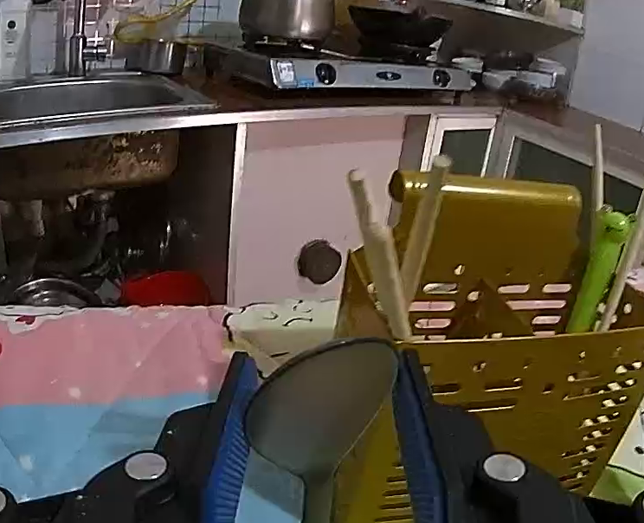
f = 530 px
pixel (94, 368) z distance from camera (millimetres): 311
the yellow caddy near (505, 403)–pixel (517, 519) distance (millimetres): 156
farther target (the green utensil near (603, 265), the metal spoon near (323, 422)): green utensil
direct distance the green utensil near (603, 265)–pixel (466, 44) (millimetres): 2112
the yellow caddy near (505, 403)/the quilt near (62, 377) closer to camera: yellow caddy
